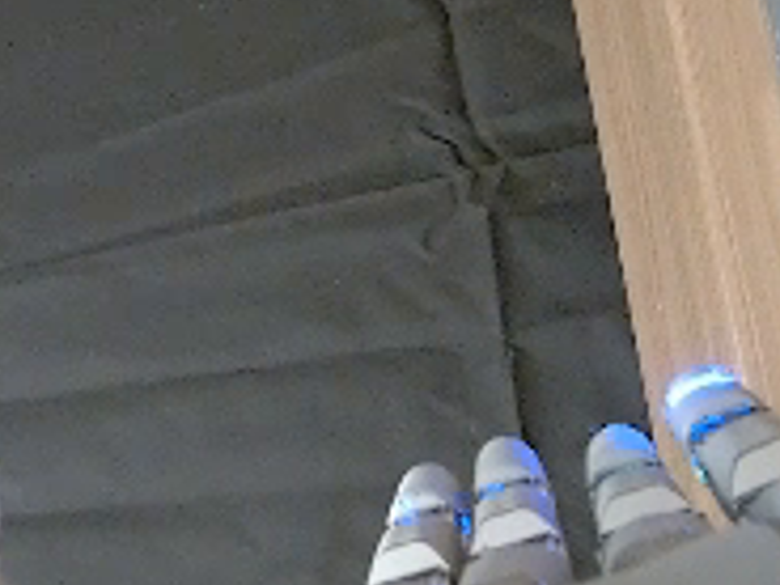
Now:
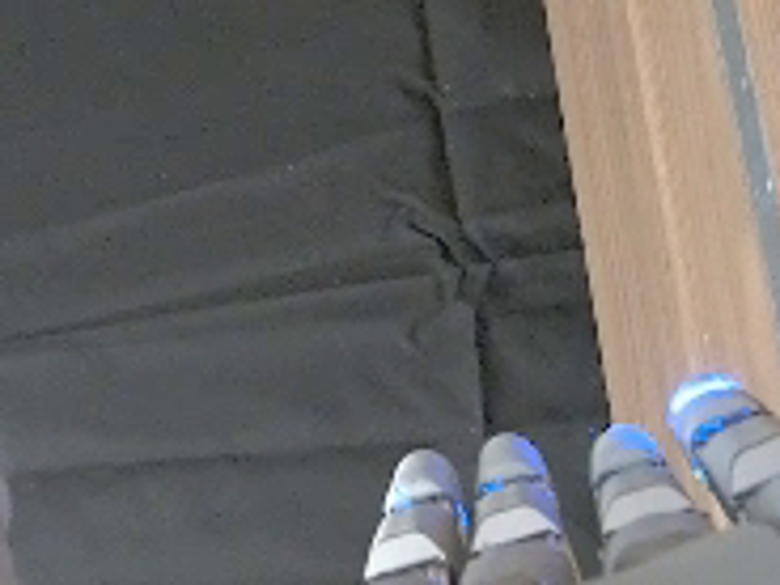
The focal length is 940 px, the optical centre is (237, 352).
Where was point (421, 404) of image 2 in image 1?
[438, 308]
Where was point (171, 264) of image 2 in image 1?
[182, 183]
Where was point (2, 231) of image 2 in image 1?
[11, 159]
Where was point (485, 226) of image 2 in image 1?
[496, 127]
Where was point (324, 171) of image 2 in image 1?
[332, 81]
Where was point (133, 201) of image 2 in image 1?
[141, 122]
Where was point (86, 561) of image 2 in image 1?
[111, 480]
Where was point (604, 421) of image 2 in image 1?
[620, 315]
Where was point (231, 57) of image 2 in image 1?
out of view
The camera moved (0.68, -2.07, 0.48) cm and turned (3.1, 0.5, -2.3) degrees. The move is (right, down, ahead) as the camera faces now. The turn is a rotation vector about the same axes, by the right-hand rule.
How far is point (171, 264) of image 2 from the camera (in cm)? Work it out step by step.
Same point in image 1: (182, 183)
Lens distortion: small, but non-square pixels can throw off triangulation
Depth: about 73.0 cm
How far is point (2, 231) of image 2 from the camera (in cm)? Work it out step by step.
Same point in image 1: (11, 159)
Lens distortion: small, but non-square pixels can throw off triangulation
Depth: about 78.3 cm
